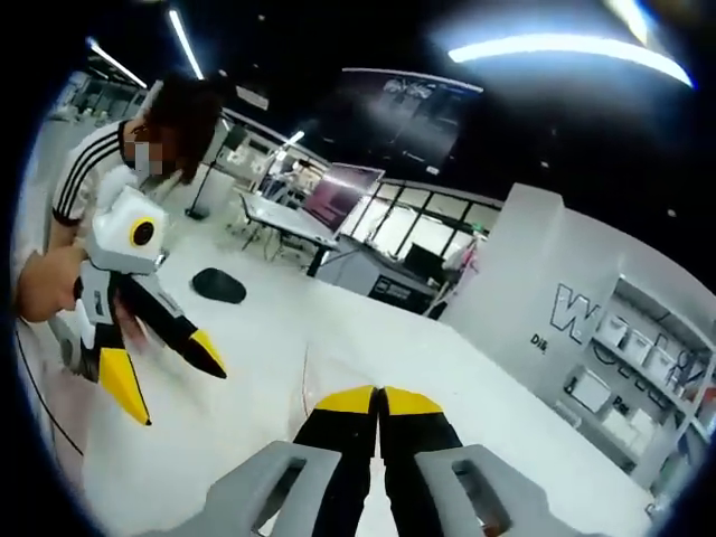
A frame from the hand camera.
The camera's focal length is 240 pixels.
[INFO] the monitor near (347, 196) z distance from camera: 68 centimeters
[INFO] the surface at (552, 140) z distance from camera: 155 centimeters
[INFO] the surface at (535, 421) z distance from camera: 50 centimeters
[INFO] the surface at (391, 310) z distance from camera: 88 centimeters
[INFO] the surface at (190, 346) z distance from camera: 15 centimeters
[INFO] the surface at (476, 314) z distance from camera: 264 centimeters
